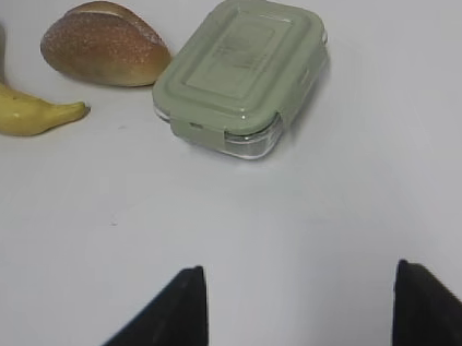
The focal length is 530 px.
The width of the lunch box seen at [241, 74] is 11.0 cm.
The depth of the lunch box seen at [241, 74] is 40.8 cm.
